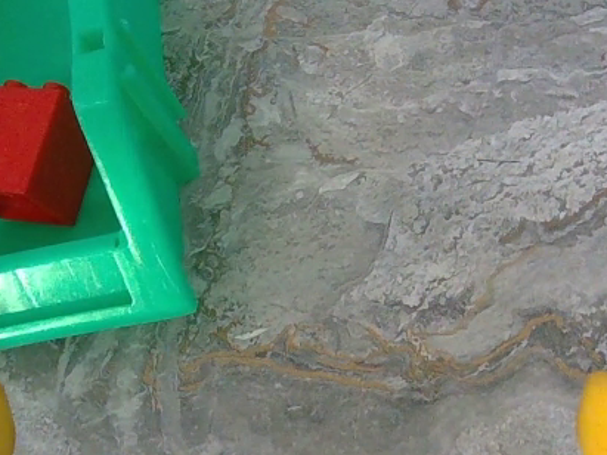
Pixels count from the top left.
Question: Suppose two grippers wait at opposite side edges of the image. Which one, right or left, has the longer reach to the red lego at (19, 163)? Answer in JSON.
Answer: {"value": "right"}

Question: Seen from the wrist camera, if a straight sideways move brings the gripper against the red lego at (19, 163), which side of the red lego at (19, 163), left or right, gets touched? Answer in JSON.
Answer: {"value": "right"}

